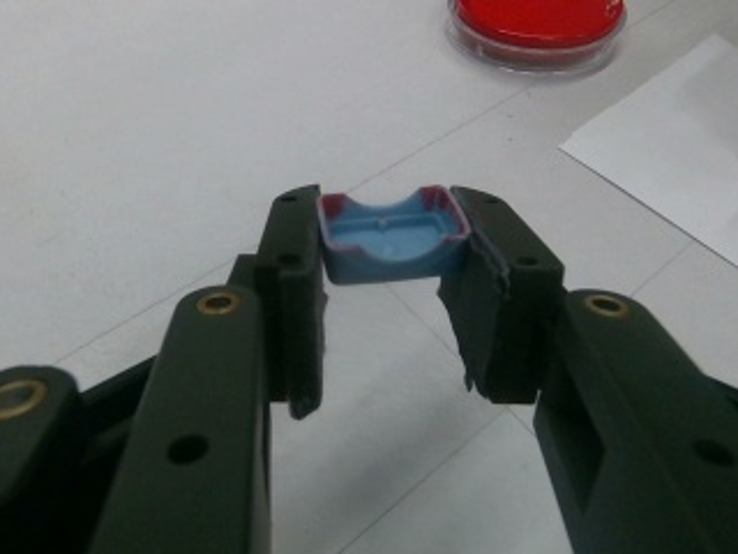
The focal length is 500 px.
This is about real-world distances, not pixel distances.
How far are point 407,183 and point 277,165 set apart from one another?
0.05m

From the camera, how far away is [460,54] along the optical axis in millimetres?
235

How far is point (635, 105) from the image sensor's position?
21.1cm

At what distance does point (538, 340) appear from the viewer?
0.08 metres

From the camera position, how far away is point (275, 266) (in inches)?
3.07

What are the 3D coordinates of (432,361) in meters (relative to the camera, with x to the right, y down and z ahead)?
(0.018, 0.025, 0.147)

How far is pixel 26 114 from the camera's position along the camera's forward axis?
0.21 meters

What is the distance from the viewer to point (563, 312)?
76 mm

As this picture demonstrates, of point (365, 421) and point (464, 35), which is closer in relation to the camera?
point (365, 421)

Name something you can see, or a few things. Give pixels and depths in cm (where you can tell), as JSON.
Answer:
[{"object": "small blue cap", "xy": [390, 234]}, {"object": "paper", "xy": [693, 174], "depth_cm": 18.9}]

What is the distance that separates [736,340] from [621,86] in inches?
4.83

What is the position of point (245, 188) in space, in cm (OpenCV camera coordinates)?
(-4.7, -3.4, 18.7)

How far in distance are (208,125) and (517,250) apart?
6.57 inches

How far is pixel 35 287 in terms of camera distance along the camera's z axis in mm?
162

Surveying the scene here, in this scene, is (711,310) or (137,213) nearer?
(711,310)

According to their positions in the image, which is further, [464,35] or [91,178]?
[464,35]

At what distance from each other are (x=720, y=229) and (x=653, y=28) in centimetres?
12.7

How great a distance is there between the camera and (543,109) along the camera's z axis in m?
0.21
